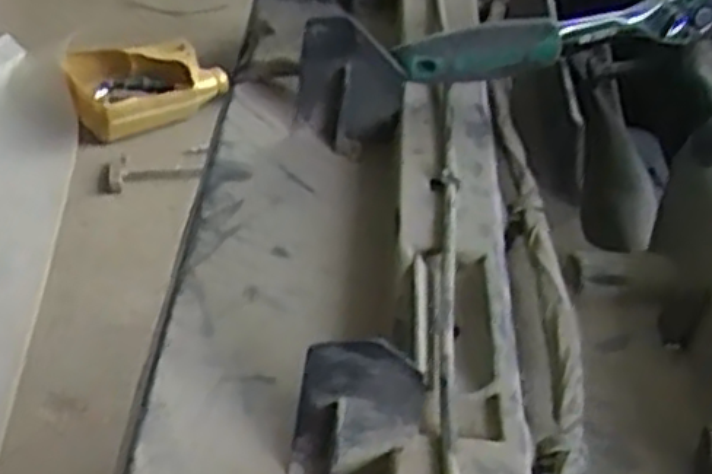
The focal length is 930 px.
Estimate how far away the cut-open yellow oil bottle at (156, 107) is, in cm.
188.0
